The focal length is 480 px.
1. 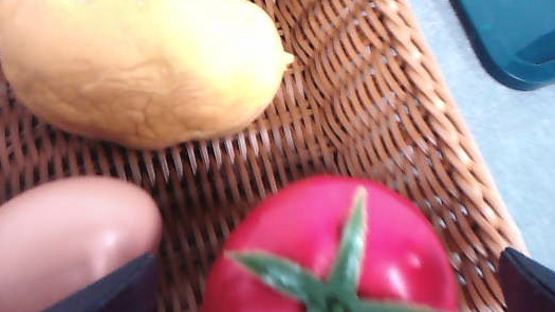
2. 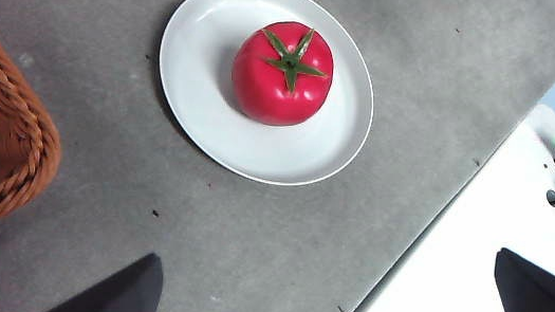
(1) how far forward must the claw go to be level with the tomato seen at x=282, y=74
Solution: About 24.7 cm
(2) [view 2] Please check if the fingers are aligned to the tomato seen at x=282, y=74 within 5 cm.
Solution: Yes
